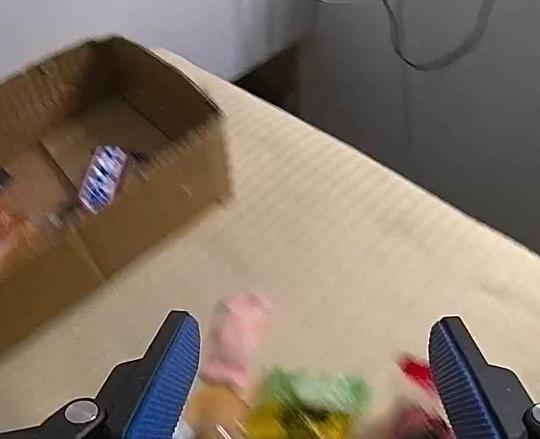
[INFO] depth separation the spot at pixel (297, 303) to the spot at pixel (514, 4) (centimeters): 19
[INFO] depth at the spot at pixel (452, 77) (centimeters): 56
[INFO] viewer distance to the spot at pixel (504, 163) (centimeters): 59
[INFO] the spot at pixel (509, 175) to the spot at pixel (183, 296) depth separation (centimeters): 34
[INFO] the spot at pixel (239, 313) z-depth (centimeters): 24
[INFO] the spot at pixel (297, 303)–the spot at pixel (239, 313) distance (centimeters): 3
